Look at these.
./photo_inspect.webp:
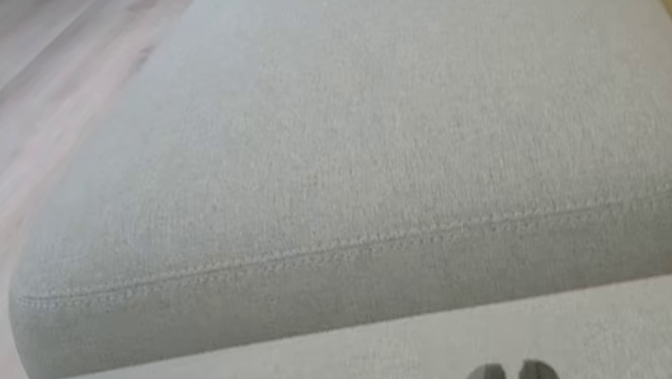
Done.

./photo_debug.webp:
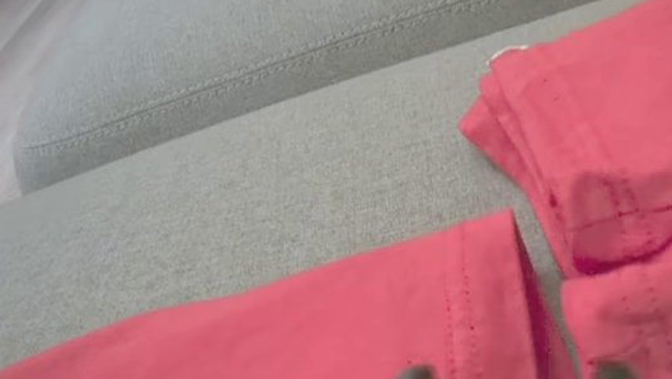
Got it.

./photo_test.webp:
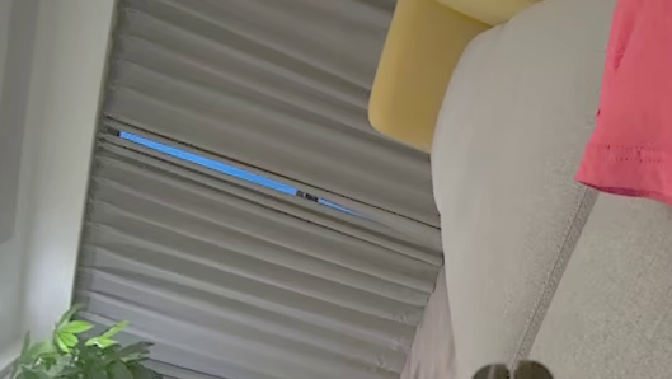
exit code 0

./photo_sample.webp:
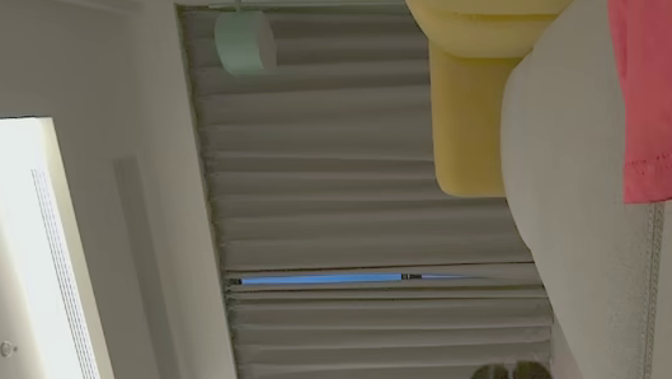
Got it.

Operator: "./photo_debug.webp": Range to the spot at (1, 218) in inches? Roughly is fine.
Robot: Depth: 14 inches.
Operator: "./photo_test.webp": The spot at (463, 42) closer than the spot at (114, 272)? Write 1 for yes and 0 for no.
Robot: 1
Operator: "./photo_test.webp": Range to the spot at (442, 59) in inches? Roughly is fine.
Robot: Maybe 108 inches.
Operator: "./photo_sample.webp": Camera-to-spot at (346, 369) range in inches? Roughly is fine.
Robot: It's roughly 159 inches from the lens.
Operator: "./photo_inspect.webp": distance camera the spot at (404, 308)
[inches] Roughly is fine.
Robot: Looks like 16 inches.
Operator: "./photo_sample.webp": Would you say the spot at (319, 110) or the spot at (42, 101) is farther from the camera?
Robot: The spot at (319, 110) lies farther out.
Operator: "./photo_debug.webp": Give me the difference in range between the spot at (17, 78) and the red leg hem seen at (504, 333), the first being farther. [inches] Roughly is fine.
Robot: Roughly 73 inches farther from the camera.
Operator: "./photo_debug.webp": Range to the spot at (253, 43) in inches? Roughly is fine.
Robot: Estimated at 19 inches.
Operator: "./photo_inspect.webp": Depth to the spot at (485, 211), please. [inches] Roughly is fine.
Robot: 15 inches, roughly.
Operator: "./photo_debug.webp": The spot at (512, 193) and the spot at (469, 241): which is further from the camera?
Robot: The more distant is the spot at (512, 193).
